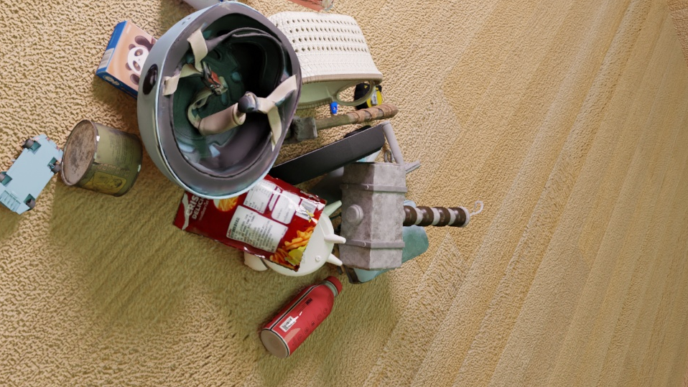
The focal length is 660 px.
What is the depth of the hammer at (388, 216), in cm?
115.8
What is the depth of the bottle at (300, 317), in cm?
113.3
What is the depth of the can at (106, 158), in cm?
87.8
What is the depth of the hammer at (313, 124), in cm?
118.1
